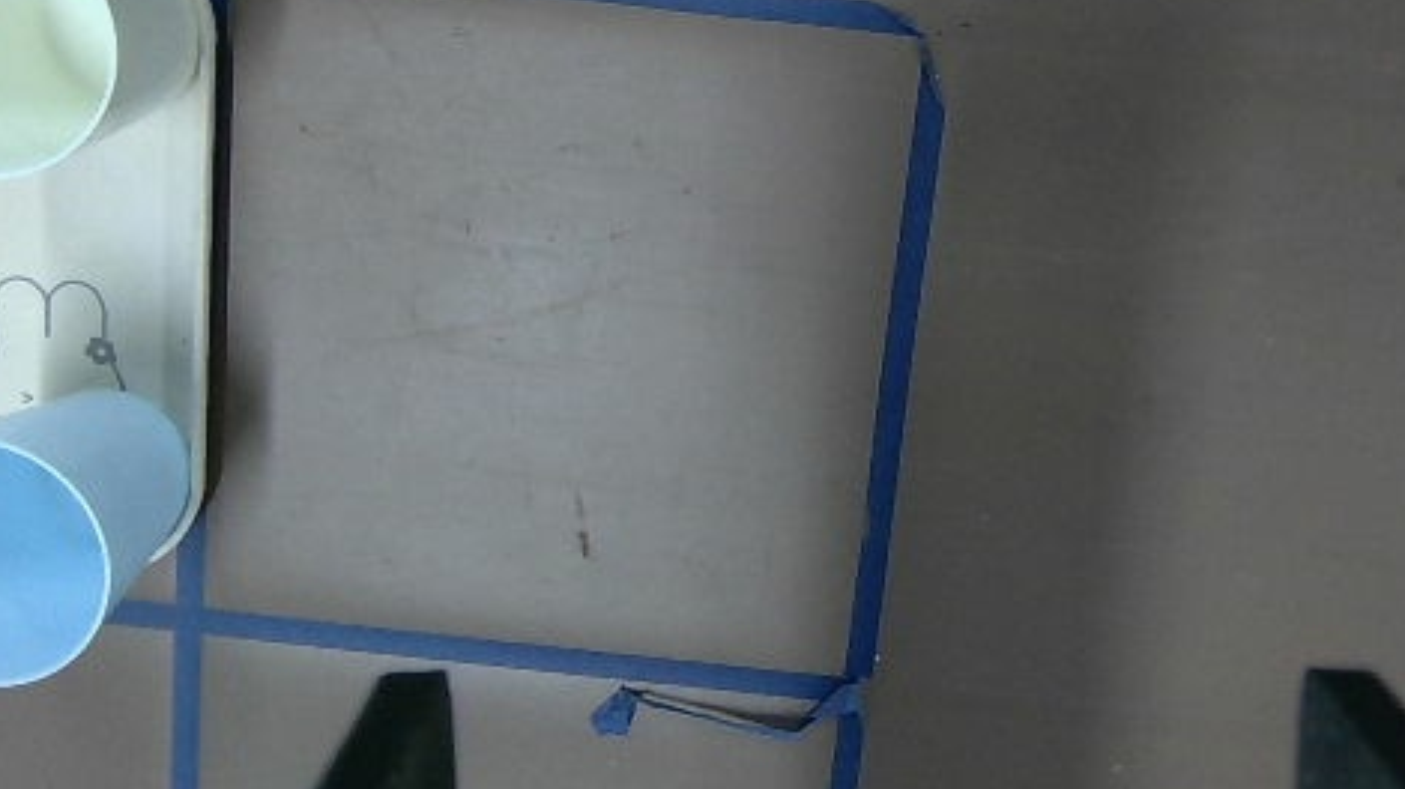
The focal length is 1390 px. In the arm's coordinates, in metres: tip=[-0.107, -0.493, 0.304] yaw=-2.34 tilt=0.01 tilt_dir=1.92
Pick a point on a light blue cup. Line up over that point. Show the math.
Light blue cup: at (1, 539)
Going straight down, the gripper lands at: (829, 258)
Offset right in the image: about -0.275 m
Offset up in the image: about -0.085 m
Image right, in the arm's axes = (cos(yaw), sin(yaw)) = (cos(-2.34), sin(-2.34)) = (-0.696, -0.718)
Image up, in the arm's axes = (-sin(yaw), cos(yaw)) = (0.718, -0.696)
Move = offset right * image right + offset up * image up = -0.275 * (-0.696, -0.718) + (-0.085) * (0.718, -0.696) = (0.130, 0.257) m
Target = tip + move = (-0.107, -0.493) + (0.130, 0.257) = (0.023, -0.236) m
Length of the move = sqrt(0.130^2 + 0.257^2) = 0.288 m
Lined up before the move (within 0.02 m)? 0.288 >= 0.02, so no
